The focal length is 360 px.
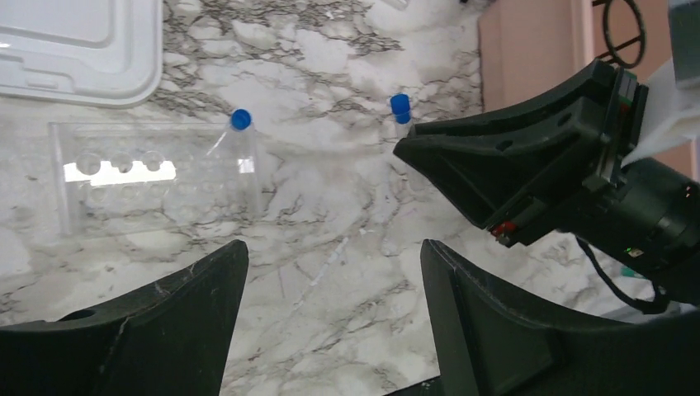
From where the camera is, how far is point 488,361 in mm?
80

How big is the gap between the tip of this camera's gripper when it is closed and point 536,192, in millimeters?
115

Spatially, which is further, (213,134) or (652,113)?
(213,134)

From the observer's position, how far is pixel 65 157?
257mm

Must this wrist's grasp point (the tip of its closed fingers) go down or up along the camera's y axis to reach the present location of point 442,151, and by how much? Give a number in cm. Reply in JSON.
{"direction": "up", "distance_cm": 5.1}

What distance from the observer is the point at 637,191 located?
176 millimetres

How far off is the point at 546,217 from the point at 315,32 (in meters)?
0.28

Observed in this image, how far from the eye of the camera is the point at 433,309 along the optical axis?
12.7cm

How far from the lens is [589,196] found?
6.53 inches

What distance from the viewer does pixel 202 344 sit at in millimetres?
100

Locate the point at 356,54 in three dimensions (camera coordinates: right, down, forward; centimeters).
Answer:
(0.3, -15.5, 37.2)

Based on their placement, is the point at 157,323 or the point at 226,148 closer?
the point at 157,323

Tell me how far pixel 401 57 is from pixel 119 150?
29.3cm

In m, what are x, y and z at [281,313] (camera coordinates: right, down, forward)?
(-0.066, 0.102, 0.329)

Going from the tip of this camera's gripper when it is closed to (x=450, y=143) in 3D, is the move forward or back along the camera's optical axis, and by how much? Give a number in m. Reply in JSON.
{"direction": "forward", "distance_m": 0.068}

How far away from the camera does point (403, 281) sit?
0.39 m

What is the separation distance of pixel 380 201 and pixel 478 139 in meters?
0.18

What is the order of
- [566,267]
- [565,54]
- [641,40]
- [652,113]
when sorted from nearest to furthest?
[652,113] < [565,54] < [641,40] < [566,267]

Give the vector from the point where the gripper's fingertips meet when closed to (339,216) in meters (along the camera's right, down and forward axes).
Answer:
(-0.006, -0.005, 0.209)

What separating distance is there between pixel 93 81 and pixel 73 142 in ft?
0.15

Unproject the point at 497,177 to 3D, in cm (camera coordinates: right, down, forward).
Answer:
(8.5, -1.5, 21.1)

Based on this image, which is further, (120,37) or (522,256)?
(522,256)

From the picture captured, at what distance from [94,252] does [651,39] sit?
0.63m

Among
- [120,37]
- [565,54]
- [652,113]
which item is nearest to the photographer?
[652,113]

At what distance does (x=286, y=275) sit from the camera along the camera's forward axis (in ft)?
1.09

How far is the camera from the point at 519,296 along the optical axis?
0.283 feet

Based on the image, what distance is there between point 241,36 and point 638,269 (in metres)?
0.34
